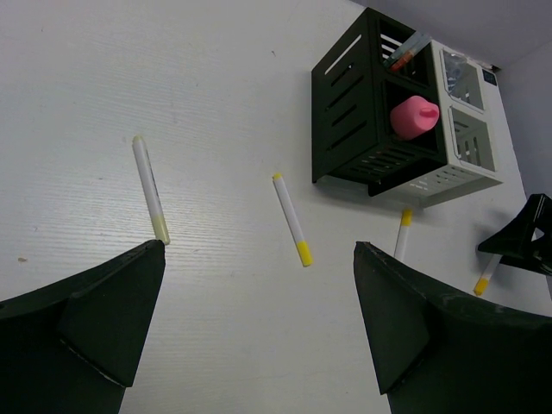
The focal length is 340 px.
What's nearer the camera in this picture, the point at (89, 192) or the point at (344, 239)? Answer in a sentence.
Of the point at (89, 192) and the point at (344, 239), the lower depth value goes to the point at (89, 192).
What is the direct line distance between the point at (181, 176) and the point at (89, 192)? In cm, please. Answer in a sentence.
Taking depth into account, the point at (181, 176) and the point at (89, 192) are 9.6 cm apart.
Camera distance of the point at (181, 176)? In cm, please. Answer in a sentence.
Measured from the camera, the point at (181, 176) is 38.6 cm away.
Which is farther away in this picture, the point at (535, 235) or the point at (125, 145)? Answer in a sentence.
Depth comparison of the point at (535, 235) and the point at (125, 145): the farther is the point at (535, 235).
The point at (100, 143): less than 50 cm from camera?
Yep
